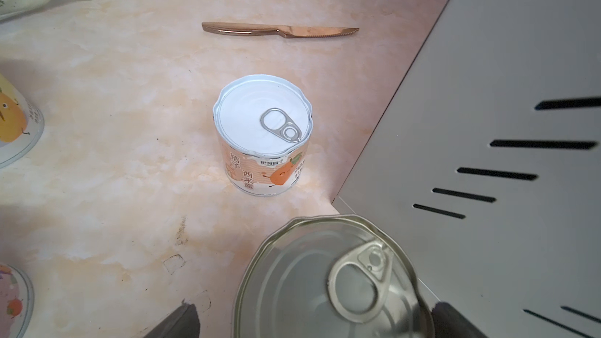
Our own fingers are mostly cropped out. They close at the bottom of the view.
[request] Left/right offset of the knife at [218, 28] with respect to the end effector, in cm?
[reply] 11.3 cm to the left.
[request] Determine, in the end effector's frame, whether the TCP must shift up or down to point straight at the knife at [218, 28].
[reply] Up.
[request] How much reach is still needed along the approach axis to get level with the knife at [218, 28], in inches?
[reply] Approx. 11.7 in.
